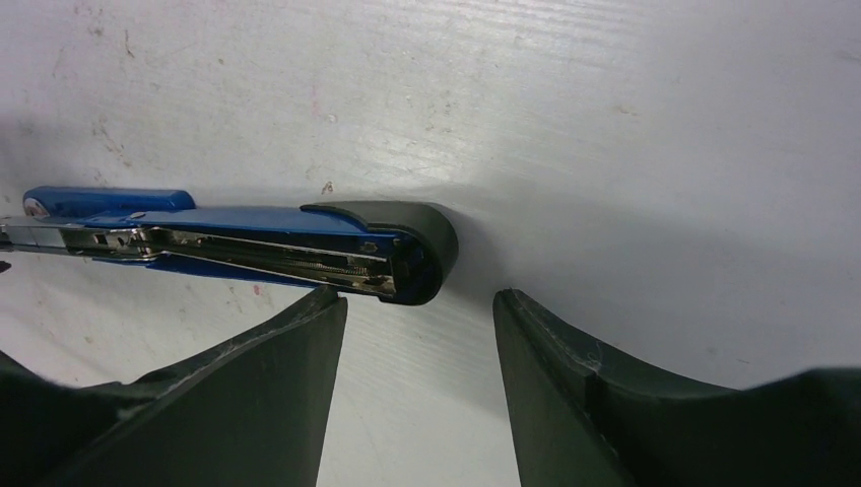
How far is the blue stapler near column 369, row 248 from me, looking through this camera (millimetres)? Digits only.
141
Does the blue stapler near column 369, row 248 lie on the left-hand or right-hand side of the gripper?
left
